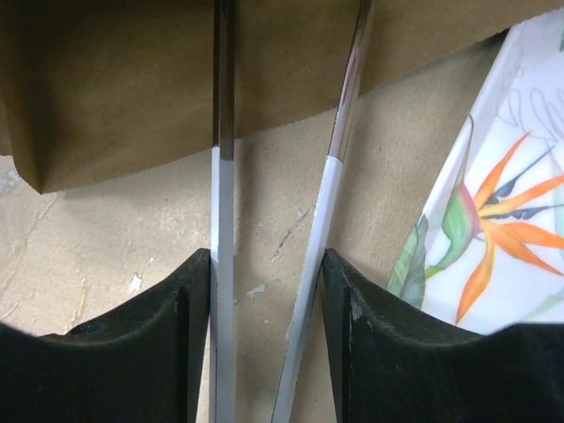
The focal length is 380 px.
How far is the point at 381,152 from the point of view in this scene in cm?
15.8

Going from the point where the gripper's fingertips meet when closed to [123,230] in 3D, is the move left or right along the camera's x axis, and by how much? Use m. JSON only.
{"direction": "left", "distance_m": 0.065}

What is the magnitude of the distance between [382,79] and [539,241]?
0.281 ft

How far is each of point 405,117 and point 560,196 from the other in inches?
2.52

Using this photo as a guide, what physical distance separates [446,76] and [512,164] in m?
0.044

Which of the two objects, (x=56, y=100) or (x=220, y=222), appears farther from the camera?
(x=56, y=100)

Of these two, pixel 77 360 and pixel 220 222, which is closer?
pixel 77 360

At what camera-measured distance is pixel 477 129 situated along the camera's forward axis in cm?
14.5

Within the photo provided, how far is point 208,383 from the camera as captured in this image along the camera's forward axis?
5.91 inches

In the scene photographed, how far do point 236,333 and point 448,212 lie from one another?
97 millimetres

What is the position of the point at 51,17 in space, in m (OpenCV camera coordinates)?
(-0.111, -0.093, 0.178)

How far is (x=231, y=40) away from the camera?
16.1 centimetres

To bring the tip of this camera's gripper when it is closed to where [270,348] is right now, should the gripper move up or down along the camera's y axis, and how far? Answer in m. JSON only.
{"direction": "down", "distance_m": 0.038}

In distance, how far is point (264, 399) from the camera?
151 mm

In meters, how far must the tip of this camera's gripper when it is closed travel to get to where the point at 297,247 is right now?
0.015

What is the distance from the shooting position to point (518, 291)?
0.459 feet

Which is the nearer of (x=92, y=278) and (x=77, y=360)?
(x=77, y=360)

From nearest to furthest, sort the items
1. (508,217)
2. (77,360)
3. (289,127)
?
1. (77,360)
2. (508,217)
3. (289,127)

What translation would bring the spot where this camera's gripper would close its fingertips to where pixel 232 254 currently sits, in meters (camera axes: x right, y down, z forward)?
(-0.014, -0.001, 0.000)

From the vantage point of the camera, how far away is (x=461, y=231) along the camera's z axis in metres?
0.146

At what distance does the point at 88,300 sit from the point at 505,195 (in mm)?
178

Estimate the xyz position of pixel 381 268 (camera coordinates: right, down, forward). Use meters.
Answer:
(0.039, 0.023, 0.152)

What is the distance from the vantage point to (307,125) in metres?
0.164

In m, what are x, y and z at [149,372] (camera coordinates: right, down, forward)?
(-0.024, 0.029, 0.067)

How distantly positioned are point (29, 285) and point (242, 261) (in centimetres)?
10.2

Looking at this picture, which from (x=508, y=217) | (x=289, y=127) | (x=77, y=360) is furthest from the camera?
(x=289, y=127)

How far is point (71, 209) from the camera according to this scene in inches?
6.84
